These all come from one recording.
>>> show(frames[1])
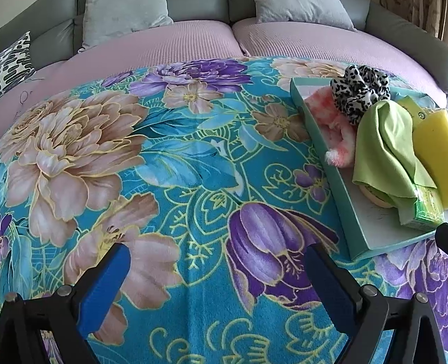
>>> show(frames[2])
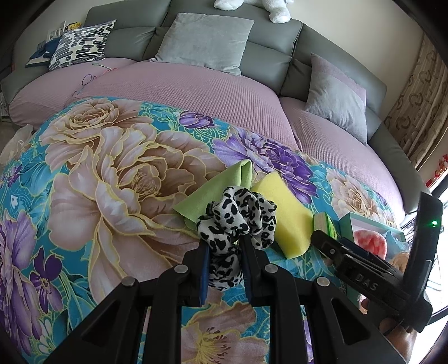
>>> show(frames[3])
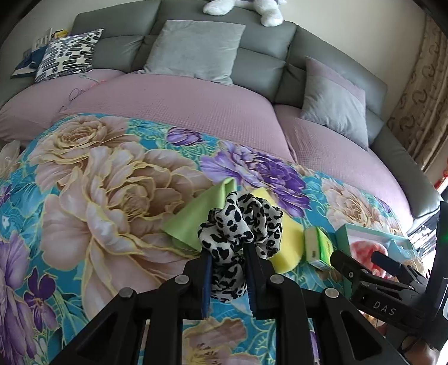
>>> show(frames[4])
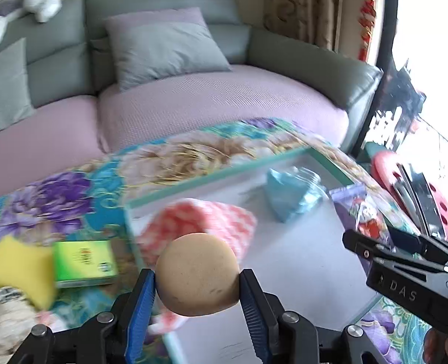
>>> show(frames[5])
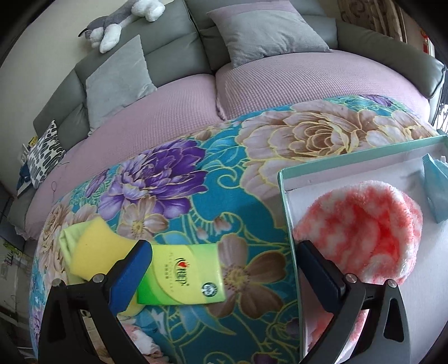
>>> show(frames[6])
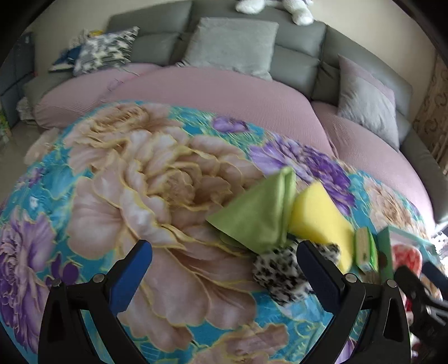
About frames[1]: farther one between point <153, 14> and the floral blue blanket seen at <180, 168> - point <153, 14>
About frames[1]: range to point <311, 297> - 0.130m
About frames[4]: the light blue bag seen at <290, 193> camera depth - 0.247m
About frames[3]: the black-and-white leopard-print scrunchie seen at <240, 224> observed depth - 0.108m
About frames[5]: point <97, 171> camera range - 0.332m
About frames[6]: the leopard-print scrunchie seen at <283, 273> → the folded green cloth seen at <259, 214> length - 0.056m
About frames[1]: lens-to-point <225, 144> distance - 0.220m
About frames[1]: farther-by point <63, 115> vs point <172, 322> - 0.167m
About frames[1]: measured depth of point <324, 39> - 0.462m
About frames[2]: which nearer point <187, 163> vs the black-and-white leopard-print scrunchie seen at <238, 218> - the black-and-white leopard-print scrunchie seen at <238, 218>
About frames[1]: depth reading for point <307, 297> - 0.130m
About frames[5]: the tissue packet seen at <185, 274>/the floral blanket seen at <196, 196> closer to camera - the tissue packet
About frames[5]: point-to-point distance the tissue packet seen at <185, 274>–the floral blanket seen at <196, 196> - 0.093m
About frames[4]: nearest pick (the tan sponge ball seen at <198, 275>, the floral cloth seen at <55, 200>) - the tan sponge ball
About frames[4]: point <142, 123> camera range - 0.474m
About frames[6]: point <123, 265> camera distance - 0.075m
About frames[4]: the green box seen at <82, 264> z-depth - 0.176m
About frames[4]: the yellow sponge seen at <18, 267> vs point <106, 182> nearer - the yellow sponge seen at <18, 267>
